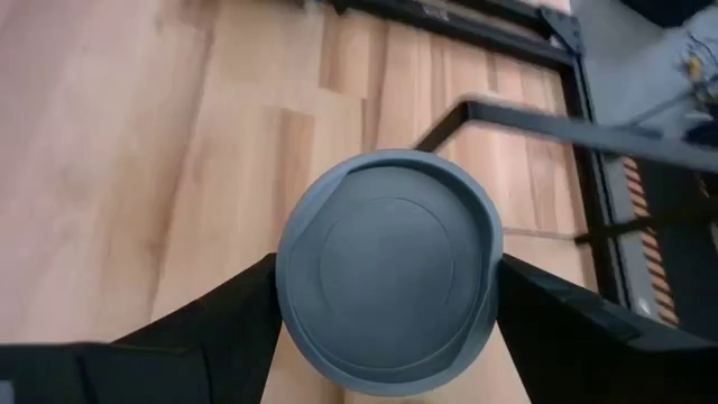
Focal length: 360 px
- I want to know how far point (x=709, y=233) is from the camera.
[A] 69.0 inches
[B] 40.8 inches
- [A]
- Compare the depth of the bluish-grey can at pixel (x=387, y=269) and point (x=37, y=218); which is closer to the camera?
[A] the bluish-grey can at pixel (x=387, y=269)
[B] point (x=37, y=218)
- [A]
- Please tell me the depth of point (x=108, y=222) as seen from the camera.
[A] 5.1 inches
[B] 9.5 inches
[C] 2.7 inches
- [B]
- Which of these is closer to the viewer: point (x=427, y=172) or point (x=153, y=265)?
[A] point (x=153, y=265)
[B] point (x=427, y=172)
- [B]
